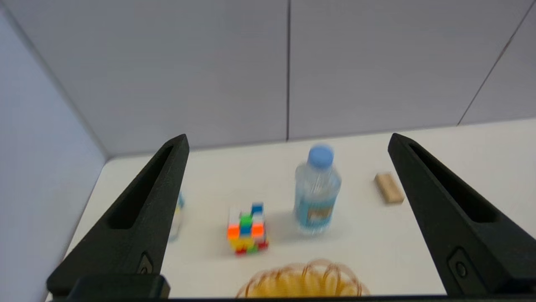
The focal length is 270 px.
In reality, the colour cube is 5.8 centimeters wide.
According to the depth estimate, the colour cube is 41.5 centimeters from the camera.
